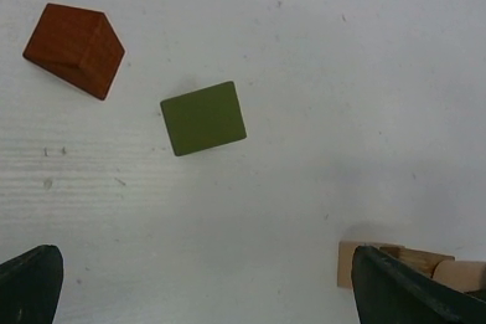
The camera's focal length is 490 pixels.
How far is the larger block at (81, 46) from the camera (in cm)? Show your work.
Real span ≈ 3.9 cm
Edge pixels: (37, 24), (119, 65)
Apparent span = √((119 − 37)² + (65 − 24)²) = 92 px
Distance from the camera = focal length × real span ÷ apparent span = 490 × 3.9 ÷ 92 = 20.8 cm
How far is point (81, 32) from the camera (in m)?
0.204
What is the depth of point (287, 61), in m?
0.295
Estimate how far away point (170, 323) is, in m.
0.239
